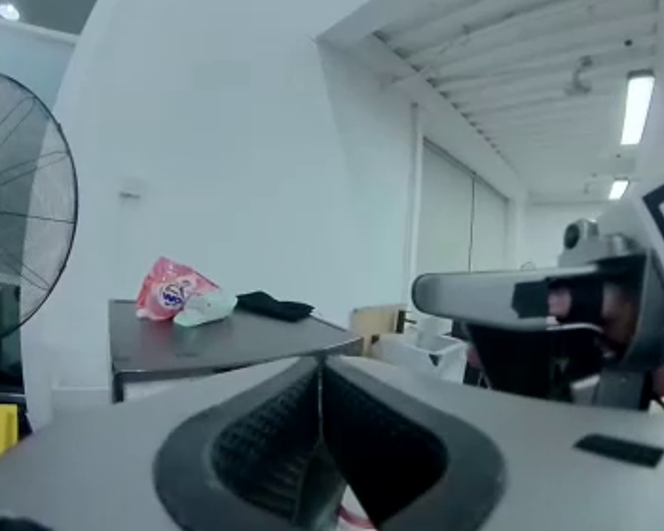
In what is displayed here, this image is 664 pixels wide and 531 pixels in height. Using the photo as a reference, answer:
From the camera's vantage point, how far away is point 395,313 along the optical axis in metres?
2.208

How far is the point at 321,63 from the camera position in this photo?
1.527m

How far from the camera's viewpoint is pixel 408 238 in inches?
92.36

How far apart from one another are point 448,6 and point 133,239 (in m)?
2.291

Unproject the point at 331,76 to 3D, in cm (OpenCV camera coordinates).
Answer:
(0.6, -122.1, 160.1)

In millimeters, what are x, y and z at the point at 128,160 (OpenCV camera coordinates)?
(-826, -400, 939)

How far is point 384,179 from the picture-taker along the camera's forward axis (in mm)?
2085

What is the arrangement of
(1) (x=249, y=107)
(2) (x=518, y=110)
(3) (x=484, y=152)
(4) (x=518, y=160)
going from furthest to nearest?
1. (4) (x=518, y=160)
2. (3) (x=484, y=152)
3. (2) (x=518, y=110)
4. (1) (x=249, y=107)

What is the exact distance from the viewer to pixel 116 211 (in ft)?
3.107

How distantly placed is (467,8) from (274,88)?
1430 mm

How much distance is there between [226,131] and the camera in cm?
120.8

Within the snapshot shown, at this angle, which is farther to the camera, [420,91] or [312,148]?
[420,91]

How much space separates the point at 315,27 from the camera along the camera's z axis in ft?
4.756

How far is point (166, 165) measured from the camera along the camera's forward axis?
105.1 centimetres

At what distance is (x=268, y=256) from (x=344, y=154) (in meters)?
0.847

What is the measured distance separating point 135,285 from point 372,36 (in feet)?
7.423

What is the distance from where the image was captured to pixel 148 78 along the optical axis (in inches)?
35.94

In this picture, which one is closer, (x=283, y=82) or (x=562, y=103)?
(x=283, y=82)

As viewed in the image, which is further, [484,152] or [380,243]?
[484,152]

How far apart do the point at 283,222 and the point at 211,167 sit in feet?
1.590

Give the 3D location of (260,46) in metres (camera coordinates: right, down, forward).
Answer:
(-0.381, -1.176, 1.232)

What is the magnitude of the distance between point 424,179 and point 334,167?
4.704 feet

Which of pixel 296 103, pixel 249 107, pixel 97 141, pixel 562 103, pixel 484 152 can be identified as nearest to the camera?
pixel 97 141
